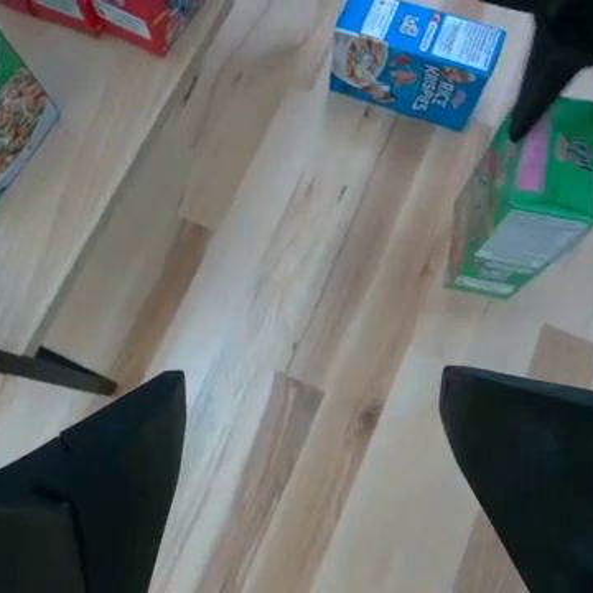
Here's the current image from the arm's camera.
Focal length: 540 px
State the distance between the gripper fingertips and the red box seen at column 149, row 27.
25.5 centimetres
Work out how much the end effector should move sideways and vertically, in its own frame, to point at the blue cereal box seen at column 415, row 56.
right: 10.2 centimetres / up: 9.2 centimetres
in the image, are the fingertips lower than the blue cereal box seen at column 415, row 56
yes
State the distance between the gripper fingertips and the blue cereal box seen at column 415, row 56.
36.1 centimetres
